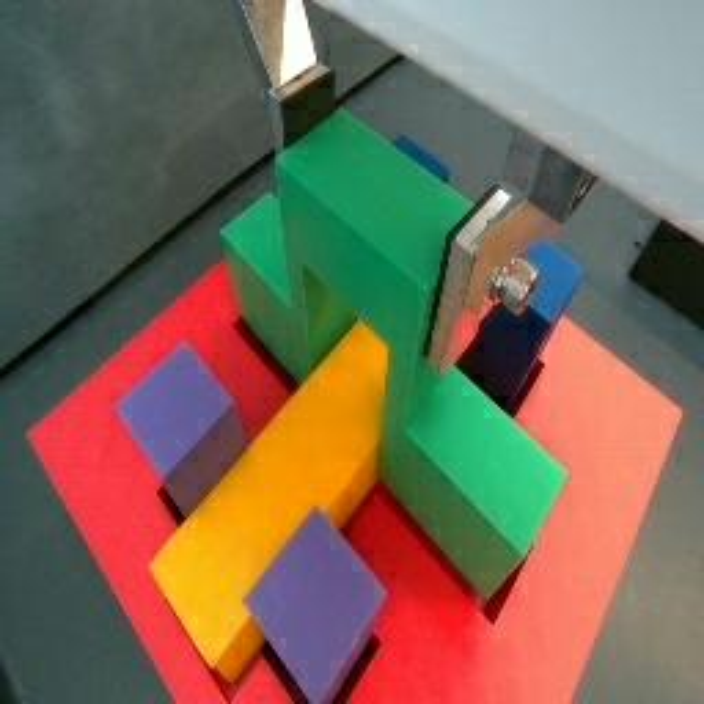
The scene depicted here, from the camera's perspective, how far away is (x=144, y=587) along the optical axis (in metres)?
0.17

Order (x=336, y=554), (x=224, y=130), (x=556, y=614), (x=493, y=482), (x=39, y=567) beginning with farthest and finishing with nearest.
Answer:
(x=224, y=130), (x=39, y=567), (x=556, y=614), (x=493, y=482), (x=336, y=554)

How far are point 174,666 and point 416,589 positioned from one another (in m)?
0.10

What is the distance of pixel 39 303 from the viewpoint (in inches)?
11.18

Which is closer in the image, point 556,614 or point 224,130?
point 556,614

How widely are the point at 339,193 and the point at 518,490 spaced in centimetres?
9.6

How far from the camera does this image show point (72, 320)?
0.984 feet

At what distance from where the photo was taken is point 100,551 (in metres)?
0.18

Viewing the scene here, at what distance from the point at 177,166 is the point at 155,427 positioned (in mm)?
234

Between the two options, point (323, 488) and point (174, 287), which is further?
point (174, 287)

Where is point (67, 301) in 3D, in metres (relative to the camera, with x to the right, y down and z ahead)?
(-0.190, -0.028, 0.293)

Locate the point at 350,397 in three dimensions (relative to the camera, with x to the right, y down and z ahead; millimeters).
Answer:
(3, 13, 181)

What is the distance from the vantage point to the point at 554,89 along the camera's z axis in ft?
0.20

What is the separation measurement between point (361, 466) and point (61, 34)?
0.30 metres

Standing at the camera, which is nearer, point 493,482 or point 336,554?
point 336,554

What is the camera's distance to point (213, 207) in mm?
352

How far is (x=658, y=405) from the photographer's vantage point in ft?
0.70

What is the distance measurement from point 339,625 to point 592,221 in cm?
34.2

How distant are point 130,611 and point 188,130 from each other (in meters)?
0.27

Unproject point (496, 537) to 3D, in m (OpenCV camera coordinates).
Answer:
(0.052, 0.047, 0.146)

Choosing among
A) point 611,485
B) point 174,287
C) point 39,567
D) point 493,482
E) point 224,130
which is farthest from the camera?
point 224,130

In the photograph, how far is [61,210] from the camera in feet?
0.95

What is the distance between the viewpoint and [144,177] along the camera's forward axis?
1.037 feet
